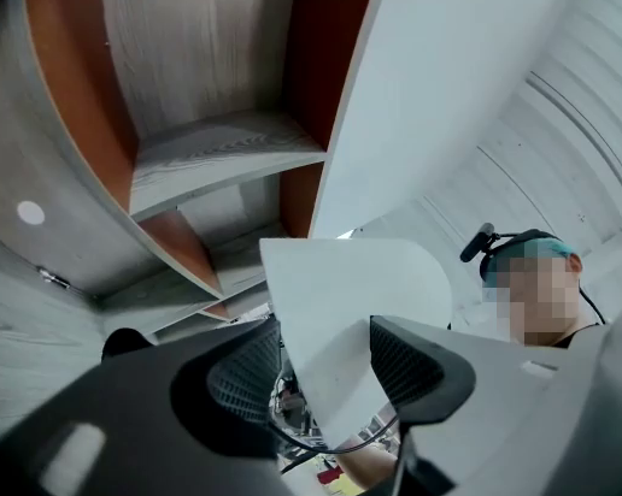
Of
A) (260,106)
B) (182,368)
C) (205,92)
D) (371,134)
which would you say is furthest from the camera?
(371,134)

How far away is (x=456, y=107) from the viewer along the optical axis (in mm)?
430

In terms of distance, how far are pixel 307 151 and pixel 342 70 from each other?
83mm

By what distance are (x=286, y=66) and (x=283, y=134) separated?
9.7cm

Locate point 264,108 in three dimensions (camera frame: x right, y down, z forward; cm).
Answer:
(-6.8, -18.9, 20.9)

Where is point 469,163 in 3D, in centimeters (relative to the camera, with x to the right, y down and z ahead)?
(113.9, -60.4, 94.6)

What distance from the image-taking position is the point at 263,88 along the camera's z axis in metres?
0.197

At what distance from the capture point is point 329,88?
0.420 ft

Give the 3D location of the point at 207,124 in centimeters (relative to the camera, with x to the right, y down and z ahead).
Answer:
(-12.9, -14.6, 18.0)

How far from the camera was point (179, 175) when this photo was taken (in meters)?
0.137

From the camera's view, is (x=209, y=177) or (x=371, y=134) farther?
(x=371, y=134)

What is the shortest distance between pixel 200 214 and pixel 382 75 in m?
0.478

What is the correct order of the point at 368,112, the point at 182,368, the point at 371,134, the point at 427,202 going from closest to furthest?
the point at 182,368 < the point at 368,112 < the point at 371,134 < the point at 427,202

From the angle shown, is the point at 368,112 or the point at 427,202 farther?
the point at 427,202

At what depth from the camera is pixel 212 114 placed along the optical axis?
196 mm

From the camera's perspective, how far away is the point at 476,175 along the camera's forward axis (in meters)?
0.928

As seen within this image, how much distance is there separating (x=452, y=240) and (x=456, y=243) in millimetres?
38

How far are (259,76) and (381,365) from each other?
32.3 centimetres

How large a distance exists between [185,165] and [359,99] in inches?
14.28

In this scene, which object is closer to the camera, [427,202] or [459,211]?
[459,211]

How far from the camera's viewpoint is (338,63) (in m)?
0.106

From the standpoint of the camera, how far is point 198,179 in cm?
13.9

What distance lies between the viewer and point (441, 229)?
1.158 m
